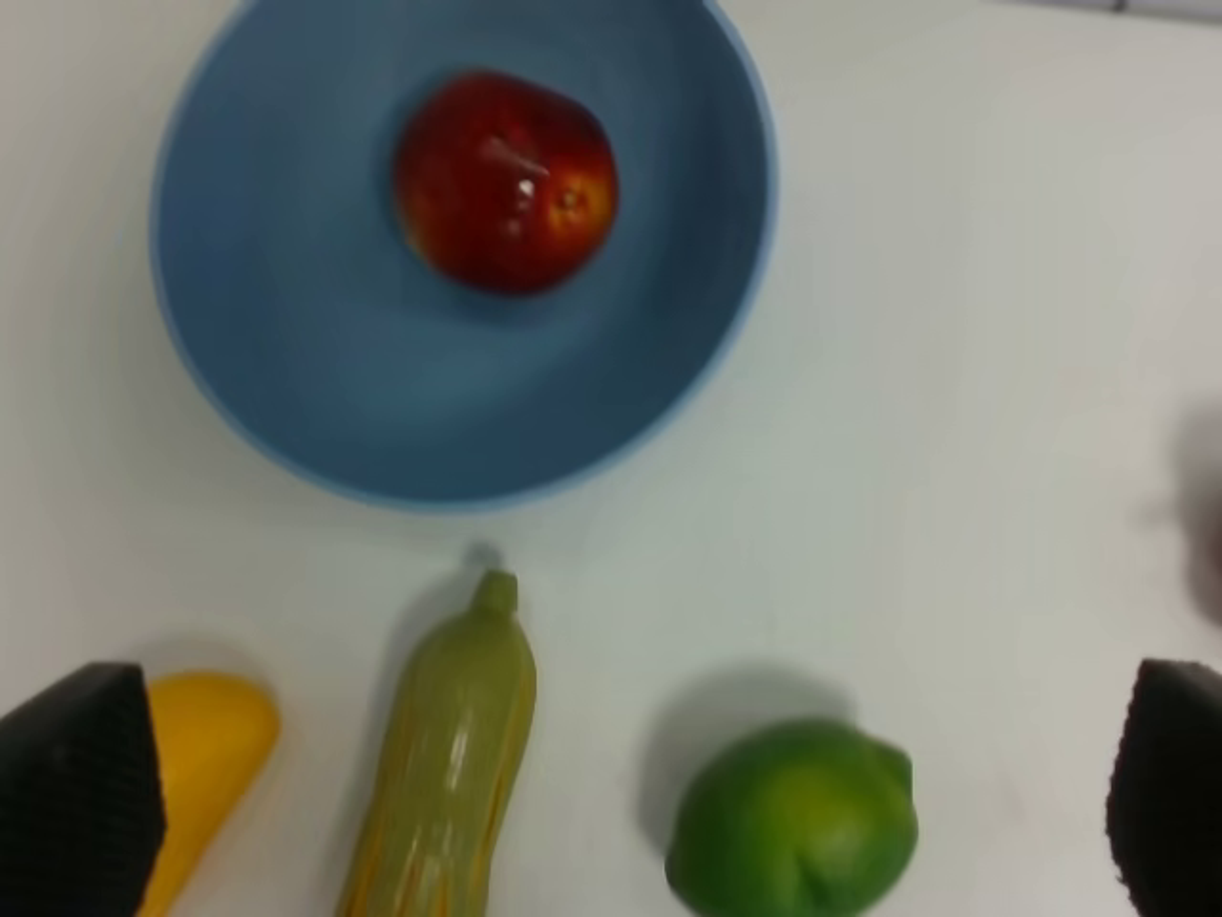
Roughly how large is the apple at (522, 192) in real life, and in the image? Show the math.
True span ~ 7.6 cm
Edges: (399, 143), (610, 227)
Apparent span = sqrt((610 - 399)**2 + (227 - 143)**2) = 227 px
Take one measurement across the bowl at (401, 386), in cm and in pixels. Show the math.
True span ~ 19.2 cm
Edges: (153, 255), (764, 255)
Apparent span = 764 - 153 = 611 px
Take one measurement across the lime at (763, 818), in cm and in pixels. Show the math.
True span ~ 7.6 cm
Edges: (678, 818), (915, 818)
Apparent span = 915 - 678 = 237 px
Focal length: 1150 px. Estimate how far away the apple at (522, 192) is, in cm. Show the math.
Depth = focal length * true span / apparent span = 1150 * 7.6 / 227 = 38.5 cm
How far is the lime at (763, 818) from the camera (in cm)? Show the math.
Depth = focal length * true span / apparent span = 1150 * 7.6 / 237 = 36.9 cm
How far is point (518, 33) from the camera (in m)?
0.41
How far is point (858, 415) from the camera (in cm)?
41.1
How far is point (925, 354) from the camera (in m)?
0.41
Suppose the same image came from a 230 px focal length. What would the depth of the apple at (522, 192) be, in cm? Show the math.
Depth = focal length * true span / apparent span = 230 * 7.6 / 227 = 7.7 cm
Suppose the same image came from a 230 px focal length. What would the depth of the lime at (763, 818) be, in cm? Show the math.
Depth = focal length * true span / apparent span = 230 * 7.6 / 237 = 7.4 cm
